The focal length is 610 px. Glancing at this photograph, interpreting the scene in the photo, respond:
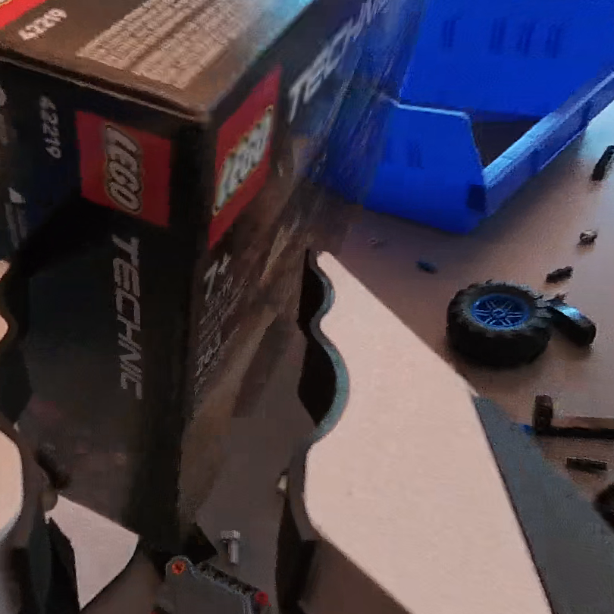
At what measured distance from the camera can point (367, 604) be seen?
6.7 centimetres

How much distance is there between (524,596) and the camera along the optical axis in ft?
0.23

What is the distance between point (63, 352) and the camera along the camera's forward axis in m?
0.15

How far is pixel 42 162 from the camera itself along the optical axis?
0.11m

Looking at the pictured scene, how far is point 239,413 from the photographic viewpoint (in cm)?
23.0

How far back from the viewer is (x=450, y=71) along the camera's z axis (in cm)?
64.0

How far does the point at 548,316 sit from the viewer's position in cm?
39.0
